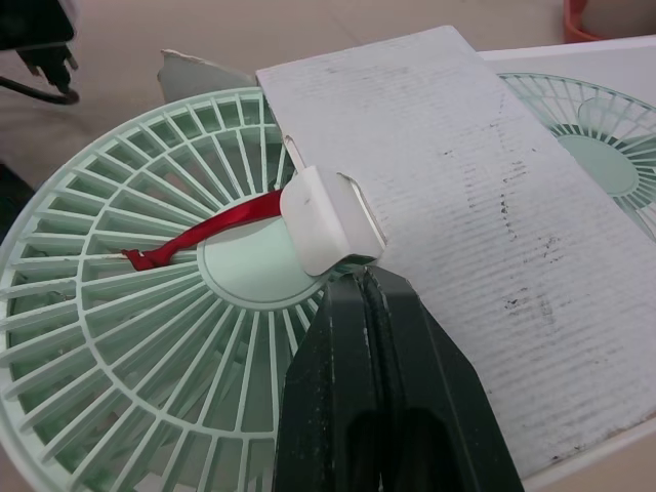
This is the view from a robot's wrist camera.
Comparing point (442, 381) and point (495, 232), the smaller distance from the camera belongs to point (442, 381).
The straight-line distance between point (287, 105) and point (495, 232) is 7.8 cm.
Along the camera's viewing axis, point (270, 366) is 10.0 cm out.
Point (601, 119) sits 15.0 cm from the camera.
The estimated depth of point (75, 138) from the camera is 23.9 cm.
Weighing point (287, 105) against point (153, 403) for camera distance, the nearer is point (153, 403).
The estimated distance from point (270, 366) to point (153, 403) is 2.8 cm.
